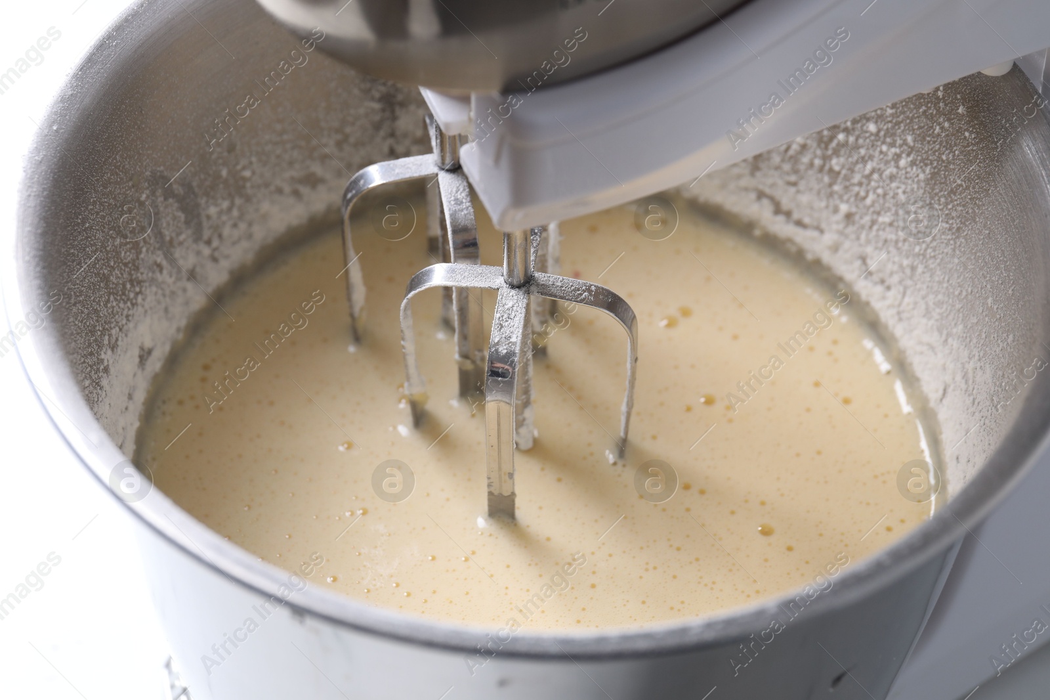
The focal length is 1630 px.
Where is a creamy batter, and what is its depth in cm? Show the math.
Pixel: (585, 523)
Endpoints: (144, 429), (925, 442)
Size in pixels = sqrt((925 - 144)**2 + (442 - 429)**2) = 781 px
Actual size ~ 17.5 cm
Distance = focal length * actual size / size in pixels = 1630 * 17.5 / 781 = 36.5 cm
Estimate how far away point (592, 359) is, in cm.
38.4
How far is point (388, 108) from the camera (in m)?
0.398
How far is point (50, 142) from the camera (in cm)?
31.2
